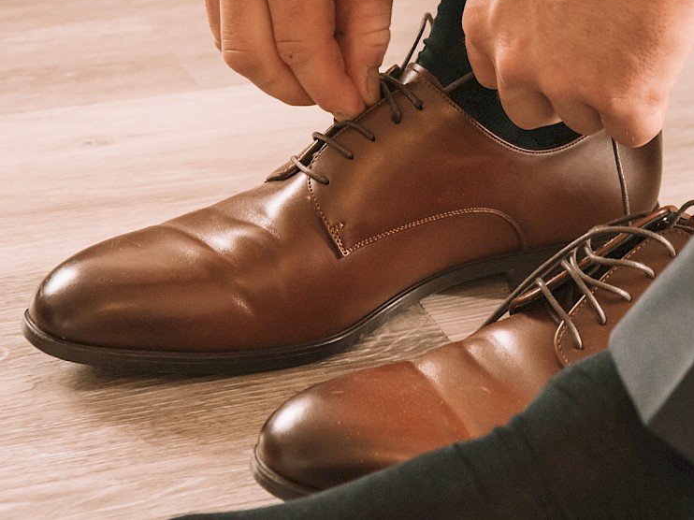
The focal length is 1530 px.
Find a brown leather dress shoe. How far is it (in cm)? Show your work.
Pixel: (337, 239)
Endpoints: (28, 338), (659, 141)
Size in pixels = √((659 - 28)² + (338 - 141)²) = 661 px
True size ≈ 28.0 cm
Distance = focal length · true size / size in pixels = 1530 · 28.0 / 661 = 64.8 cm
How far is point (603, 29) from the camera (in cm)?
51.9
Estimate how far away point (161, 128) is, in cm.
89.9
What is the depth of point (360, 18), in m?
0.614
